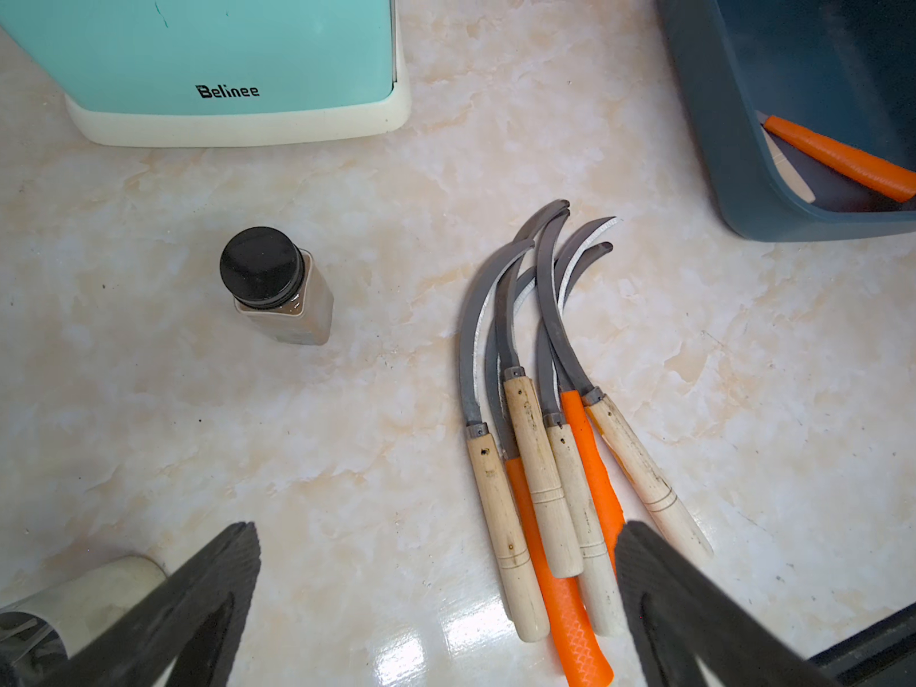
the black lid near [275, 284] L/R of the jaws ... Left
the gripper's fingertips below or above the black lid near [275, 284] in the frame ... Below
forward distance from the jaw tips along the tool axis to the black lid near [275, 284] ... 13 cm
